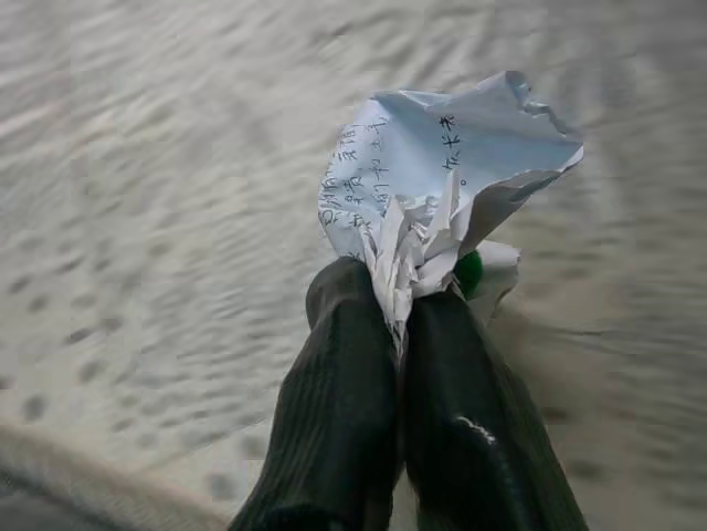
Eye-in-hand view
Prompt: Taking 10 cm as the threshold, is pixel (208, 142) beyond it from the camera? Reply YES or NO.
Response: YES

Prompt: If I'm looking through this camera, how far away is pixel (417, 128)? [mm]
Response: about 103 mm

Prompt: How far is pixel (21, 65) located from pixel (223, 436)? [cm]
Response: about 33.4 cm

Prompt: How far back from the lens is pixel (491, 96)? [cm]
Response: about 9.3 cm

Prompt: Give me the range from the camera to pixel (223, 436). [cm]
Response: about 12.6 cm

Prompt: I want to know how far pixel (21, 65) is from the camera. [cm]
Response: about 31.8 cm

